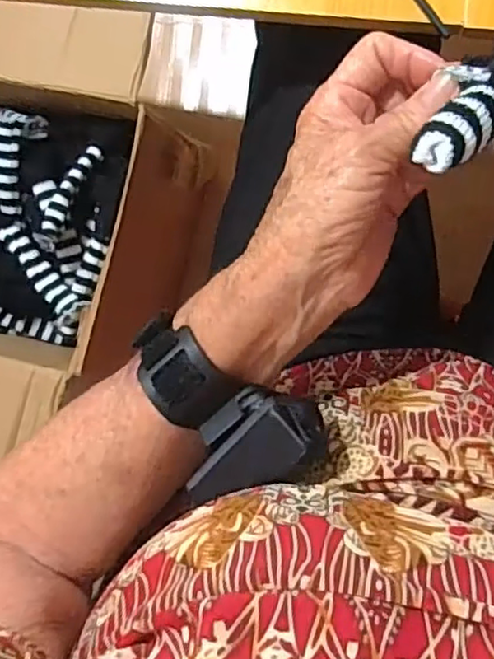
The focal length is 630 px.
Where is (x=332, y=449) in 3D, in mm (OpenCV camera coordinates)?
(43, 58, 316)

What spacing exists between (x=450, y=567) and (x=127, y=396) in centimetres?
15.7

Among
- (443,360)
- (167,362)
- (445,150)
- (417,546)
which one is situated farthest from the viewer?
(443,360)

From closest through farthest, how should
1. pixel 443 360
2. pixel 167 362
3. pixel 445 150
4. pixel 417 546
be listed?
pixel 445 150 → pixel 417 546 → pixel 167 362 → pixel 443 360

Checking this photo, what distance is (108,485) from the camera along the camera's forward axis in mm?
309

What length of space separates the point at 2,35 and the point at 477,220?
0.52m

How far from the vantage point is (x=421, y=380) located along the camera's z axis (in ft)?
1.11

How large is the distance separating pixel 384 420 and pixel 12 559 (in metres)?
0.18

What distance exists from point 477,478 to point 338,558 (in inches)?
3.23

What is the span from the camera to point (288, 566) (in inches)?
9.57

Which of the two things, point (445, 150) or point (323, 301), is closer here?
point (445, 150)

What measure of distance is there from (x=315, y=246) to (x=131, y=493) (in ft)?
0.49

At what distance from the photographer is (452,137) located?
0.22 metres

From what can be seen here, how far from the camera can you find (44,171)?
0.65 meters

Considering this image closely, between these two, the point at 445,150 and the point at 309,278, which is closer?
the point at 445,150

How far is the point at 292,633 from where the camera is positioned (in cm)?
22.6

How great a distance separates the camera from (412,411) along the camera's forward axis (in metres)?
0.32

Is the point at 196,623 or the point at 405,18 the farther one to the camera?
the point at 405,18

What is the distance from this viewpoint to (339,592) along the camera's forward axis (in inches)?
9.22

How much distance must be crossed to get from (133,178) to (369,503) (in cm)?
44.2

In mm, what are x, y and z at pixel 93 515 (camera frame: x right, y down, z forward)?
(-70, 84, 314)

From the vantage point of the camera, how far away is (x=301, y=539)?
0.26 m

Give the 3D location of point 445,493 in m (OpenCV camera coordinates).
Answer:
(0.090, 0.073, 0.286)
